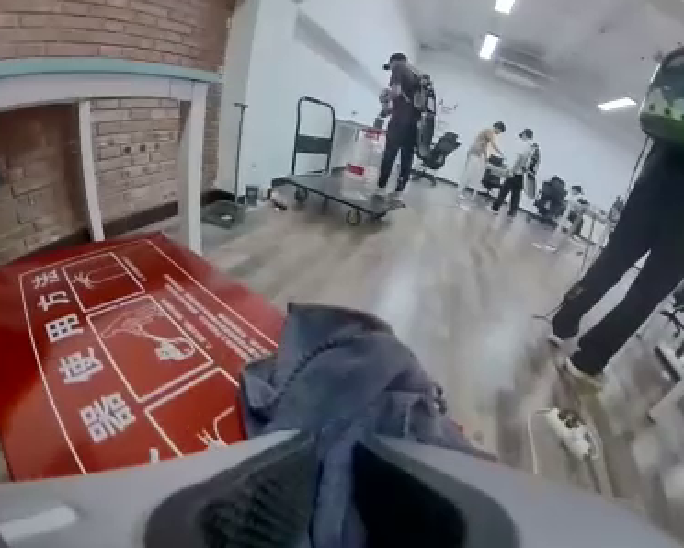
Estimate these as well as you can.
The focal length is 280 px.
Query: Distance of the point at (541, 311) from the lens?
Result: Roughly 158.4 centimeters.
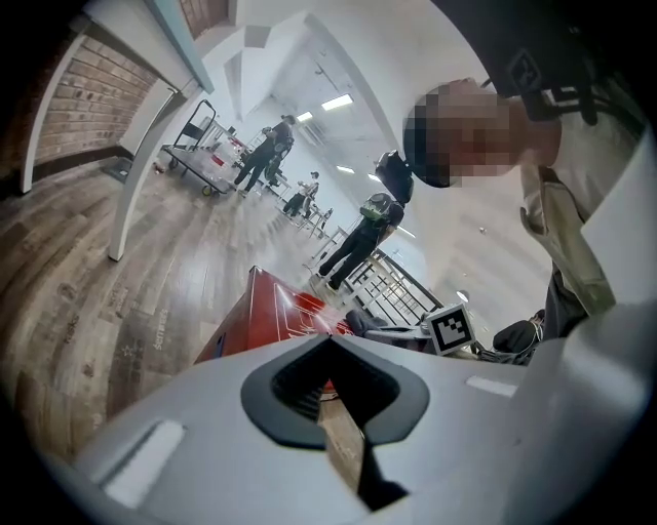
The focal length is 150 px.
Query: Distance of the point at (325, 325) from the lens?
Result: Roughly 24.1 centimeters.
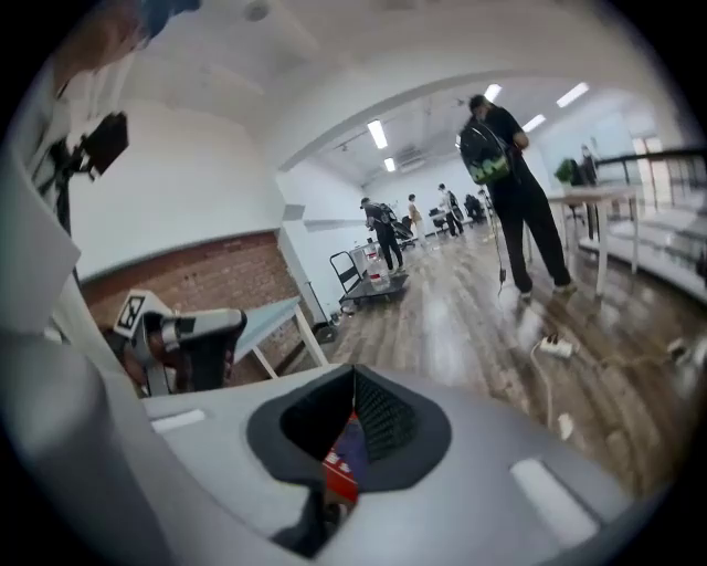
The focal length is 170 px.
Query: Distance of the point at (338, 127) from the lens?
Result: Roughly 142.8 centimeters.
